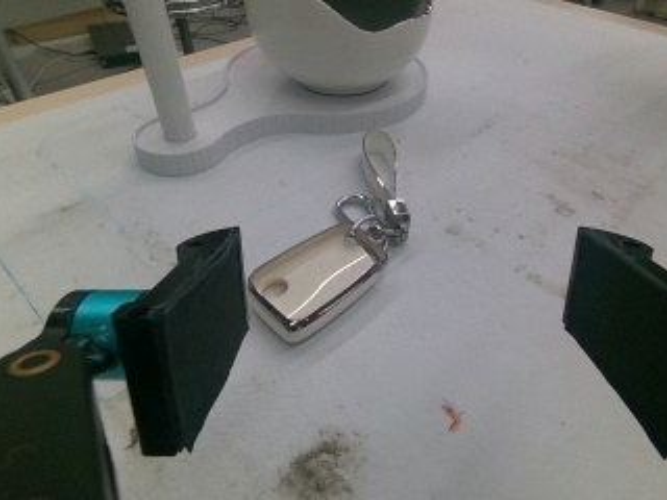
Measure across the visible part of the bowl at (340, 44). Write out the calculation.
True size ~ 11.5 cm
Edges: (259, 47), (420, 47)
Apparent size = 420 - 259 = 161 px
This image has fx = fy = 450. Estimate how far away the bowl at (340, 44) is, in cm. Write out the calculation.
Distance from the camera = focal length * true size / apparent size = 450 * 11.5 / 161 = 32.1 cm
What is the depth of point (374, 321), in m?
0.21
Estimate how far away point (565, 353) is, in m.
0.20
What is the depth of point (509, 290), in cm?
23.1
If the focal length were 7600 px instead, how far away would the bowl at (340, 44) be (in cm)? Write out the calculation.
Distance from the camera = focal length * true size / apparent size = 7600 * 11.5 / 161 = 542.9 cm
